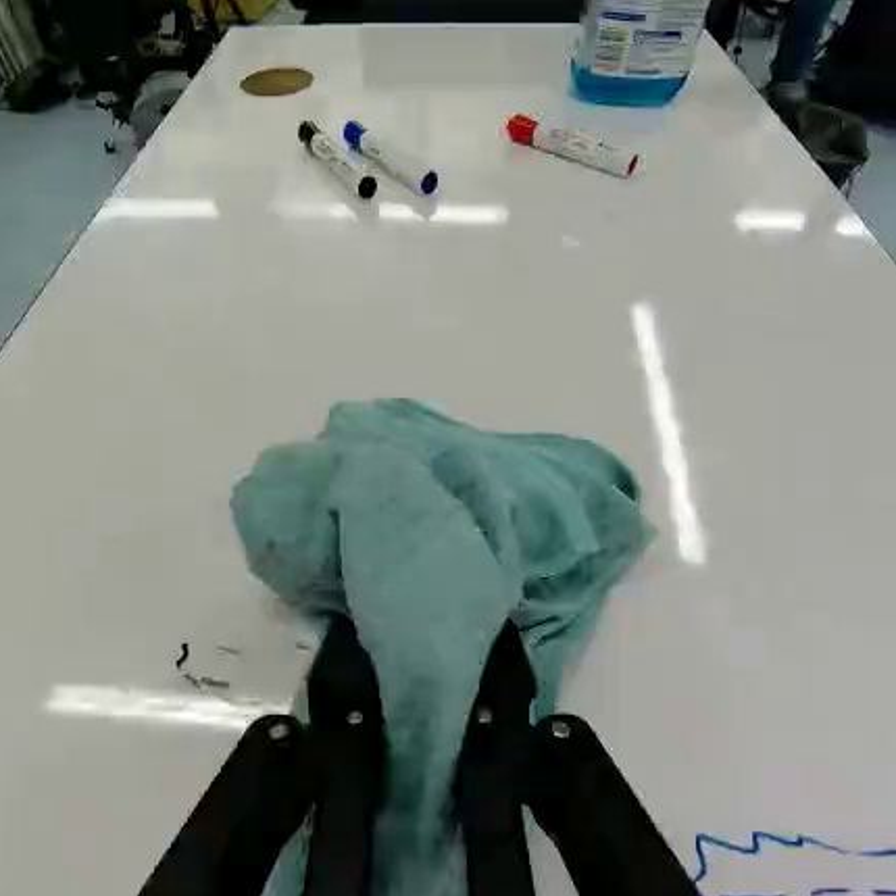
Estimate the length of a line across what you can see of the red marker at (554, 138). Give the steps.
Real size: about 12.2 cm
Edges: (506, 123), (637, 166)
Size in pixels = sqrt((637 - 506)^2 + (166 - 123)^2) = 138 px
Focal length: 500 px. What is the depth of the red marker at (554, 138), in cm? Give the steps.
Distance = focal length * real size / size in pixels = 500 * 12.2 / 138 = 44.2 cm
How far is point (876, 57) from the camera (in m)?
1.967
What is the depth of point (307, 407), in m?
0.276
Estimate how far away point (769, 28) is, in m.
2.760
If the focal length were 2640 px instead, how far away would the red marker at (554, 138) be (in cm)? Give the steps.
Distance = focal length * real size / size in pixels = 2640 * 12.2 / 138 = 233.4 cm
